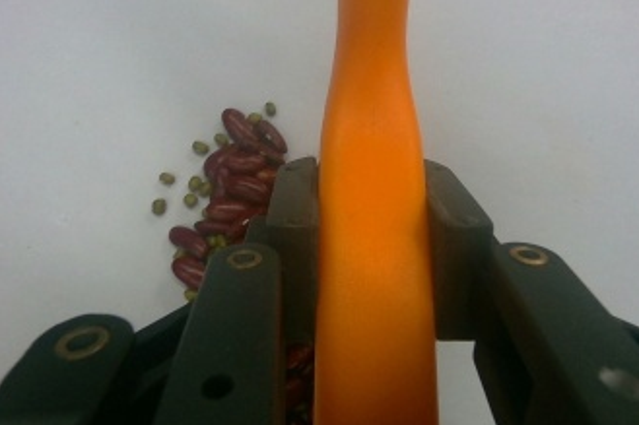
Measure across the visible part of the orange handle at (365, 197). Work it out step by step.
True size ≈ 1.8 cm
Edges: (319, 197), (424, 197)
Size in the image = 424 − 319 = 105 px
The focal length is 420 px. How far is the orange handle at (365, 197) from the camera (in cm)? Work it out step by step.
Depth = focal length × true size ÷ size in the image = 420 × 1.8 ÷ 105 = 7.2 cm
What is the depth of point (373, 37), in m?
0.069
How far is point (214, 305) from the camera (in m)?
0.060
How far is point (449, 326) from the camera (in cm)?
7.9
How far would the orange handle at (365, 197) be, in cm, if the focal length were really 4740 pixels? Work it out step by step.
Depth = focal length × true size ÷ size in the image = 4740 × 1.8 ÷ 105 = 81.3 cm
